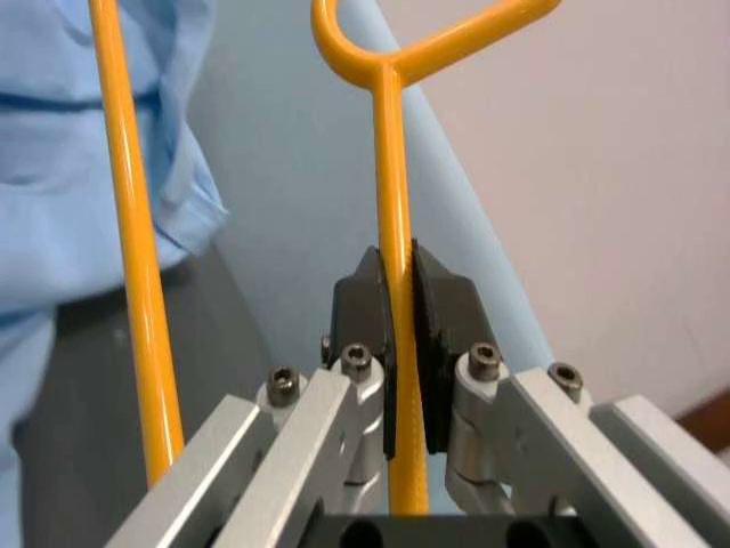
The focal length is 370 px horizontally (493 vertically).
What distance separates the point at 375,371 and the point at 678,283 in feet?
2.103

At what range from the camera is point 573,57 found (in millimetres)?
564

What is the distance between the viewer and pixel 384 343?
0.312 ft

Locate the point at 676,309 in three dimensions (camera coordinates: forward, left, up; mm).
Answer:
(537, -463, -36)

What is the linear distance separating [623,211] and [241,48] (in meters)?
0.631

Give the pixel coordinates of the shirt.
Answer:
[69,150]

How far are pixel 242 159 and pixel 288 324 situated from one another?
0.219m

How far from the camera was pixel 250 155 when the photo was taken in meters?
0.608

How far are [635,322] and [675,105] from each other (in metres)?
0.241

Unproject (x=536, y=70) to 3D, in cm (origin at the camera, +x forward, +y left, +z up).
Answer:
(58.2, -27.8, 24.6)

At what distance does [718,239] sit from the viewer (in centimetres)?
51.8

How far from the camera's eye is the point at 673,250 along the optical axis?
535 mm

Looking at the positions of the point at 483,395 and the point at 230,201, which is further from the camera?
the point at 230,201

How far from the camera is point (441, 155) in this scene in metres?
0.568

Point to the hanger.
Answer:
(390, 206)

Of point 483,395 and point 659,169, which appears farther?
point 659,169

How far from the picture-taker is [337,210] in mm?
576

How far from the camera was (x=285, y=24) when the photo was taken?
0.584m
